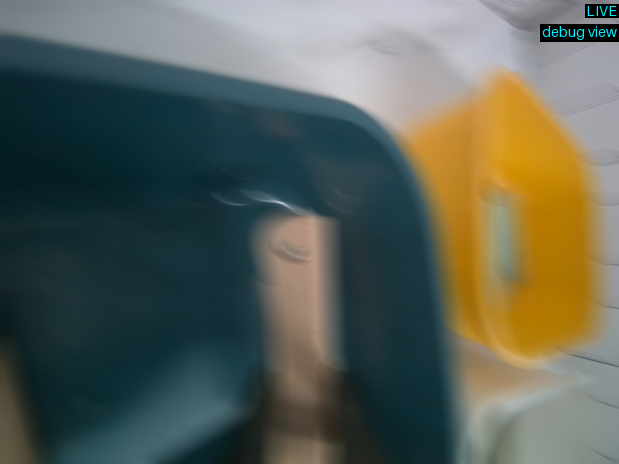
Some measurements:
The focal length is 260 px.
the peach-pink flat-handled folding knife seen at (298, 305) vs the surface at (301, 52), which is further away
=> surface at (301, 52)
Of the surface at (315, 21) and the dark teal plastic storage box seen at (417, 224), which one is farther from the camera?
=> surface at (315, 21)
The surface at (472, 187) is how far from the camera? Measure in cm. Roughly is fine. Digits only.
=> 14
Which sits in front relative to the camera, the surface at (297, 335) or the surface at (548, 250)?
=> surface at (297, 335)
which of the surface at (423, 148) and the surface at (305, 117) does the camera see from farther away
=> surface at (423, 148)
